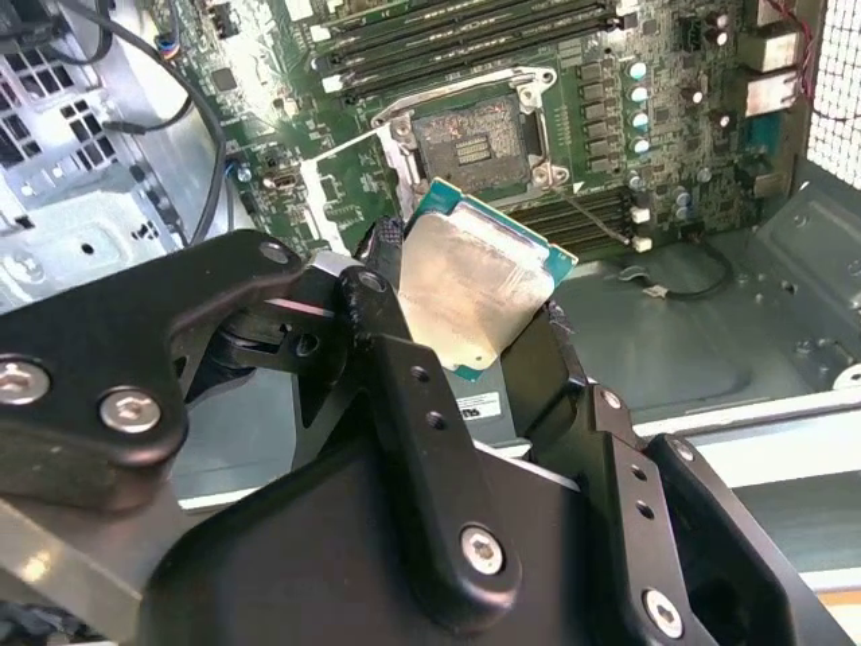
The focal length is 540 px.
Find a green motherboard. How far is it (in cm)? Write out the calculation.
Location: (626, 111)
Edges: (225, 129), (786, 129)
Apparent size = 786 − 225 = 561 px
True size ≈ 30.6 cm
Distance = focal length × true size / apparent size = 540 × 30.6 / 561 = 29.5 cm
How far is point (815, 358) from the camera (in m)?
0.232
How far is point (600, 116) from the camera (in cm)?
29.2
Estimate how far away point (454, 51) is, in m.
0.275
